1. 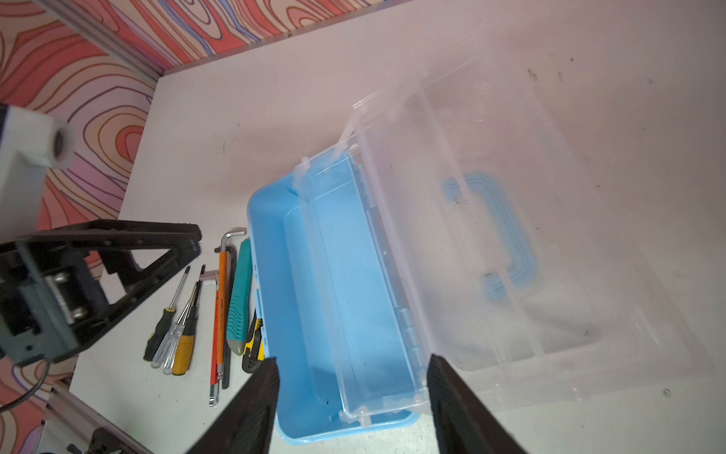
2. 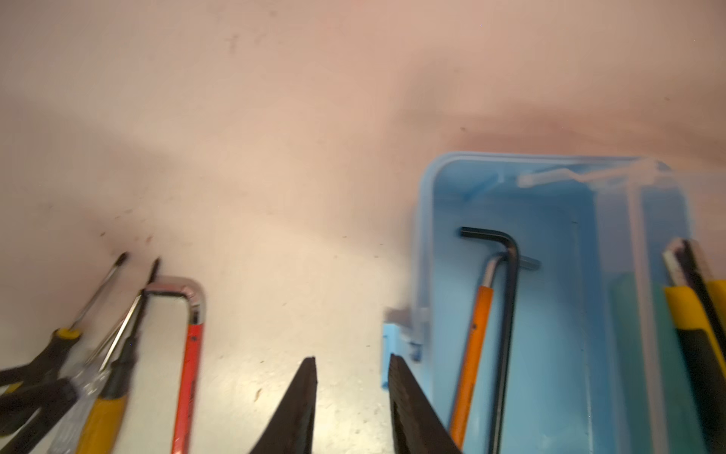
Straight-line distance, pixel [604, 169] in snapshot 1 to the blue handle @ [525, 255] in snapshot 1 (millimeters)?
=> roughly 110 mm
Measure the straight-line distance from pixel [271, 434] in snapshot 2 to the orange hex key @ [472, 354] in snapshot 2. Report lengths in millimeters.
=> Roughly 192 mm.
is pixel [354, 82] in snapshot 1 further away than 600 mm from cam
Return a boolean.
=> false
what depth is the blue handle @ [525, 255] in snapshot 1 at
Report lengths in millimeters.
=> I'd estimate 264 mm.
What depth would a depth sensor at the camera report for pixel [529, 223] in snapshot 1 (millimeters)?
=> Roughly 268 mm from the viewpoint.
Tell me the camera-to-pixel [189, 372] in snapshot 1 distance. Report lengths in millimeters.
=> That's 411 mm.
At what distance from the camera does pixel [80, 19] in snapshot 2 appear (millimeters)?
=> About 279 mm from the camera.
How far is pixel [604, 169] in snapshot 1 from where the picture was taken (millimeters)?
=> 254 mm, roughly.
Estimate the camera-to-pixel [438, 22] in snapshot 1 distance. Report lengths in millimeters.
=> 368 mm, roughly.
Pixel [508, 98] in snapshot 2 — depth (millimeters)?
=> About 238 mm from the camera.
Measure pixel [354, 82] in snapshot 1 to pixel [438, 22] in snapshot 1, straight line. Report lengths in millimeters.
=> About 141 mm apart.
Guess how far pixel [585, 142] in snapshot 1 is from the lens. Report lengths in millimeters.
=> Estimated at 265 mm.
